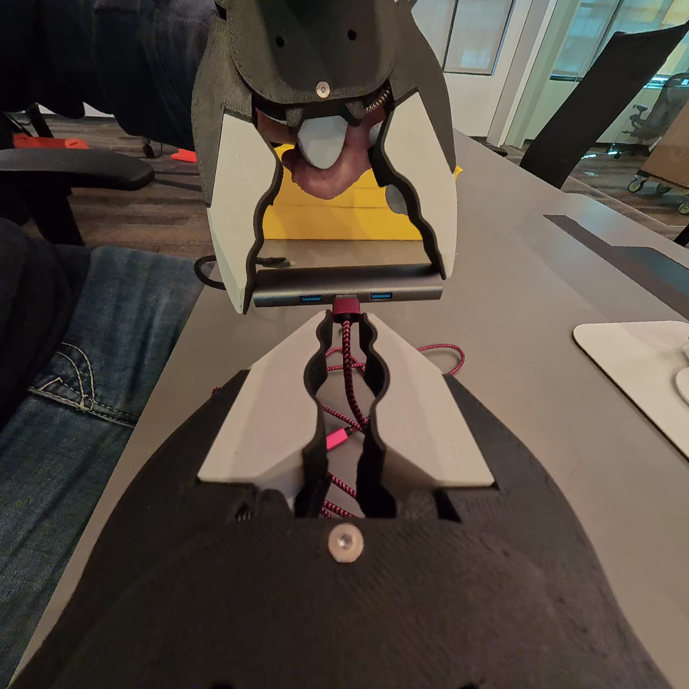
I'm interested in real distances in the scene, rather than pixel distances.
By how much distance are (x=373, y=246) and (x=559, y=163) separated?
3.180 ft

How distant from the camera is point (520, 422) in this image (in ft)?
0.767

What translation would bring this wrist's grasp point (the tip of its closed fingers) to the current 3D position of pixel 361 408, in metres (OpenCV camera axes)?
(0.014, 0.067, 0.082)

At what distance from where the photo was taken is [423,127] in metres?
0.141

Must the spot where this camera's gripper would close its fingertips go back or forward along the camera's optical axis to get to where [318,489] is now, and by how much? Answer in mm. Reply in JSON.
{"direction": "forward", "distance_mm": 33}

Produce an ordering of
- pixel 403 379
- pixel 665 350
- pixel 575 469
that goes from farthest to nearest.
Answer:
pixel 665 350
pixel 575 469
pixel 403 379

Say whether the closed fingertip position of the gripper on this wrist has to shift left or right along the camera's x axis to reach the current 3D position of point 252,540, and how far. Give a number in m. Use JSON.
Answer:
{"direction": "left", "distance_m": 0.016}

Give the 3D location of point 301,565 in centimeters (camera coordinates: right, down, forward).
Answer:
(-0.7, 3.6, 4.7)

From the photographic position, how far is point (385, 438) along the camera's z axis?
0.238 ft

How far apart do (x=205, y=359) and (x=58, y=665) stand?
0.242m

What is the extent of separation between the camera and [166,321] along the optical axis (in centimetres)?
31.9

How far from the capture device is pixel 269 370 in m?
0.094

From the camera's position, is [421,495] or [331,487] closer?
[421,495]

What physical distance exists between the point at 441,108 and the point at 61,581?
306 mm

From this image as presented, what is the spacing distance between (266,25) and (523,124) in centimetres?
575.0

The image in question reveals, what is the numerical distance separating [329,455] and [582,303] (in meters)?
0.367

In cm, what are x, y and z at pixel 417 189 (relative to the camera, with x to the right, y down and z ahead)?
(3.8, -8.0, 14.9)

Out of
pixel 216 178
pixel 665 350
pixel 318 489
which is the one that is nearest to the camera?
pixel 216 178

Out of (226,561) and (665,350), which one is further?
(665,350)

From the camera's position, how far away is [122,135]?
340.8cm

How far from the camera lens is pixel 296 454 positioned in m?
0.068

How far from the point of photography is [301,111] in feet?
0.431

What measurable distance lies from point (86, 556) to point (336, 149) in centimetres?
26.4

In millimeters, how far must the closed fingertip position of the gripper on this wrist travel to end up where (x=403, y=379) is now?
69

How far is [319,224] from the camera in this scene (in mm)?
420

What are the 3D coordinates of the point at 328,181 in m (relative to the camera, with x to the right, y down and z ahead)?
(-0.010, -0.103, 0.183)

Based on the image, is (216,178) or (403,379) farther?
(216,178)
